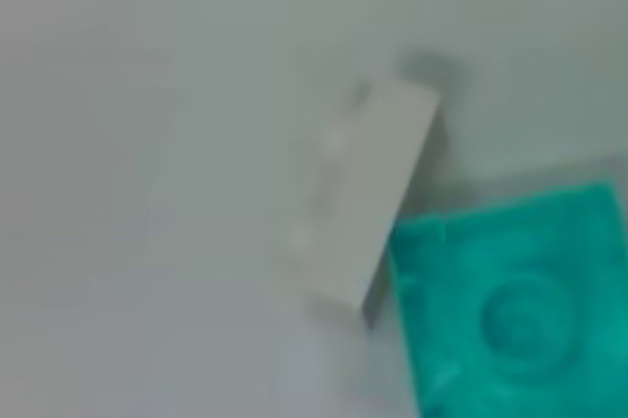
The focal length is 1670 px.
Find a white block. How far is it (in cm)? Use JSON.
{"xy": [377, 142], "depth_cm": 22.4}
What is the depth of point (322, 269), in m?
0.217
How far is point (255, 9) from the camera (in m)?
0.240
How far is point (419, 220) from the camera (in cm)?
22.3
